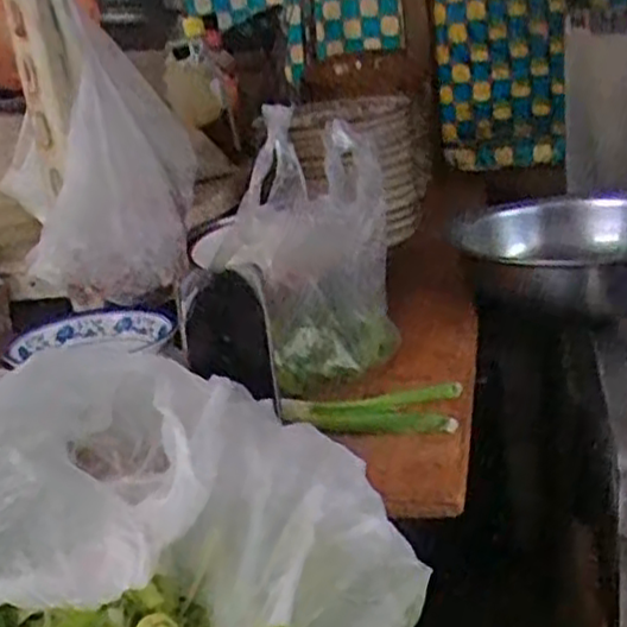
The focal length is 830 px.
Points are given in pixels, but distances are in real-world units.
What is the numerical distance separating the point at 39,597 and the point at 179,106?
0.921 metres

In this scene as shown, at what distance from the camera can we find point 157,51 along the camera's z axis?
1.004 meters

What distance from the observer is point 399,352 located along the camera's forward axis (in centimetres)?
88.2

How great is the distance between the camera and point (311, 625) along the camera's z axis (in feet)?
1.412

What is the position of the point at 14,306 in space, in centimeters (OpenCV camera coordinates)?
(-29.6, -0.7, 84.0)

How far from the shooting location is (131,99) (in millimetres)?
805

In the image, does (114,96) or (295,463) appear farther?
(114,96)

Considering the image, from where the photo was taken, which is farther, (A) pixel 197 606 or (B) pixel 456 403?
(B) pixel 456 403

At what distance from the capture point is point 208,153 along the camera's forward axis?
1260mm

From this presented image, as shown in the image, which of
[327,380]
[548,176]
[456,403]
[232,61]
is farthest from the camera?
[548,176]

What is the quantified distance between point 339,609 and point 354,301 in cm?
40.0

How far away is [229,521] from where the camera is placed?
513 millimetres

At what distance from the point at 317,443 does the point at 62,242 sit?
311 millimetres

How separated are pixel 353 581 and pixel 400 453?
0.795ft

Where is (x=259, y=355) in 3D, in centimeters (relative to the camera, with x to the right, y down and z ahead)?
(-4.7, 3.7, 72.6)

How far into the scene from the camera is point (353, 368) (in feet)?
2.662

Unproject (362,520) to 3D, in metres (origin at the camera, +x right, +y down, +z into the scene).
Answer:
(0.031, 0.129, 0.516)

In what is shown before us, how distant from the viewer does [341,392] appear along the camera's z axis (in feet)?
2.647

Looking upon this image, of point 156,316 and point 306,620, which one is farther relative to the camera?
point 156,316

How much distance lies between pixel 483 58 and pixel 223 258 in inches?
40.94

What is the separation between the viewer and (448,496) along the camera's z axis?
635 mm

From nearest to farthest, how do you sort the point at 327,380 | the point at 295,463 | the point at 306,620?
the point at 306,620, the point at 295,463, the point at 327,380

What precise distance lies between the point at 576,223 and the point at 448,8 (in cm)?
68.9
